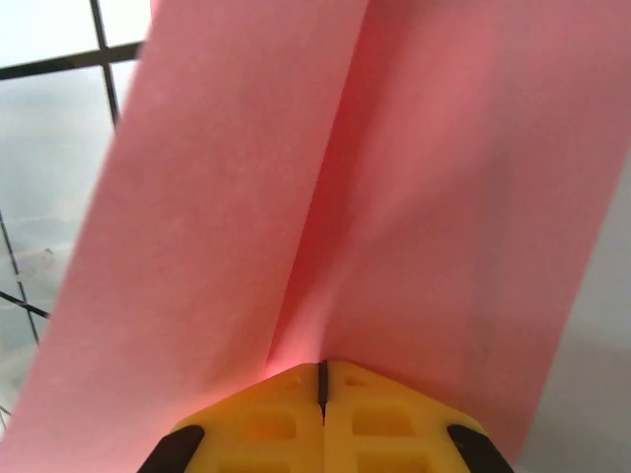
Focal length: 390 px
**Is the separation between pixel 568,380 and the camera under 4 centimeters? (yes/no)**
No

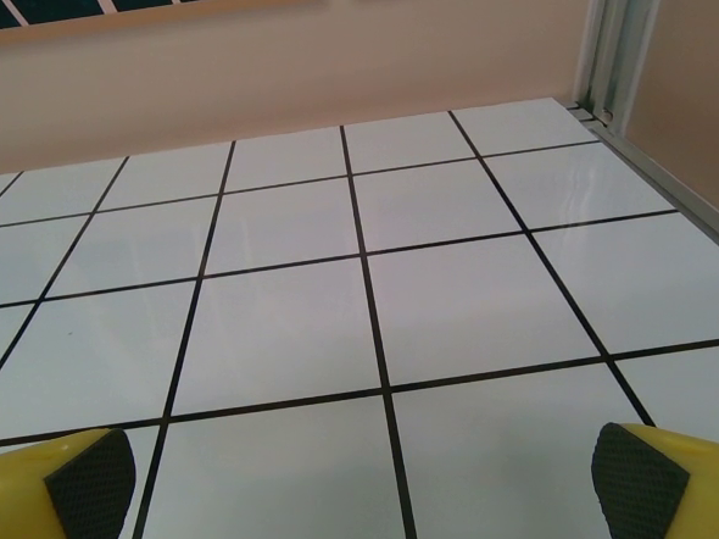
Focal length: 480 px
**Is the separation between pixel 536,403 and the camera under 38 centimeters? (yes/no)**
Yes

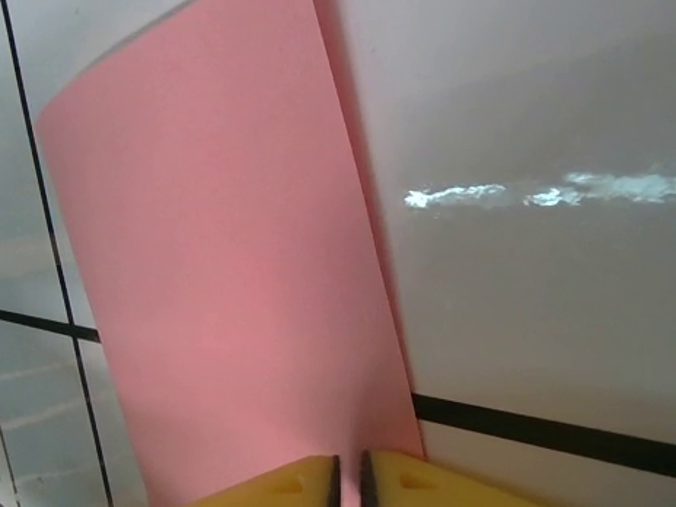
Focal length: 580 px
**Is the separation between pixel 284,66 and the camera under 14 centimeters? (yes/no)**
Yes

